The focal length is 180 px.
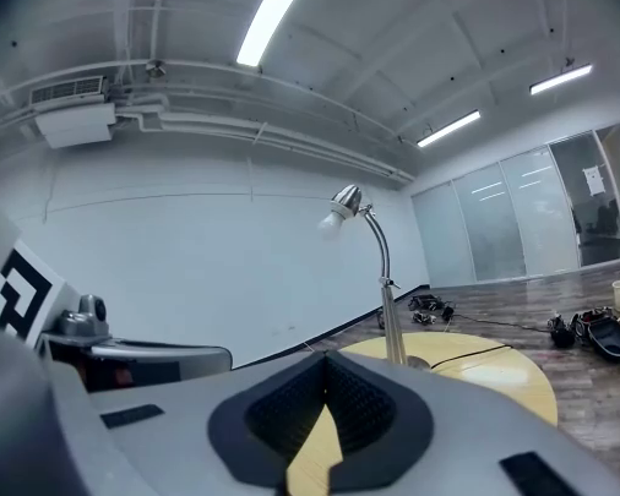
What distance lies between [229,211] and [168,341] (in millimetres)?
1706

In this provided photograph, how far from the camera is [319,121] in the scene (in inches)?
127.34

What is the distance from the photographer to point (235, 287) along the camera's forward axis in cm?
212.9

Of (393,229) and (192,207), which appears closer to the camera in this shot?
(192,207)

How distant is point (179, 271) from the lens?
6.120ft

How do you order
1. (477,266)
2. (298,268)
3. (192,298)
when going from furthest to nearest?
(477,266)
(298,268)
(192,298)

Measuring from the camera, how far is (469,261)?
3.251 meters

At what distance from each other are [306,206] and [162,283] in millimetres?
2250

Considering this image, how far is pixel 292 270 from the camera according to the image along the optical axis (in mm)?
2552

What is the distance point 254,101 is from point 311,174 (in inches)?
58.67

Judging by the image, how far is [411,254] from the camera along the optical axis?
4128 millimetres

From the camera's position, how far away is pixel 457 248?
3.480 meters

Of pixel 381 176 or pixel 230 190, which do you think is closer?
pixel 230 190

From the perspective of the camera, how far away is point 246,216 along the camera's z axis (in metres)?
2.421

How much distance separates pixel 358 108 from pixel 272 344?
4321 mm

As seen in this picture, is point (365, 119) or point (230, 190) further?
point (365, 119)

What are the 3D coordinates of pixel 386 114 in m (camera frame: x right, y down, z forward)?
(1.551, -2.844, 3.261)

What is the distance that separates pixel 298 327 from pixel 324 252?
119.8 cm

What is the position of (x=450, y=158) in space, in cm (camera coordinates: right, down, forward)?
(317.4, -213.1, 338.5)

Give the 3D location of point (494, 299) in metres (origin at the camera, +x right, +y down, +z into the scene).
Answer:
(2.933, 0.777, 2.069)

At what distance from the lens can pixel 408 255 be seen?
406.0 cm

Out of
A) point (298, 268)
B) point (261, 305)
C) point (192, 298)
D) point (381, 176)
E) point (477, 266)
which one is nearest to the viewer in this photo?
point (192, 298)

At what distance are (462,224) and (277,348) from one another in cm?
442.0
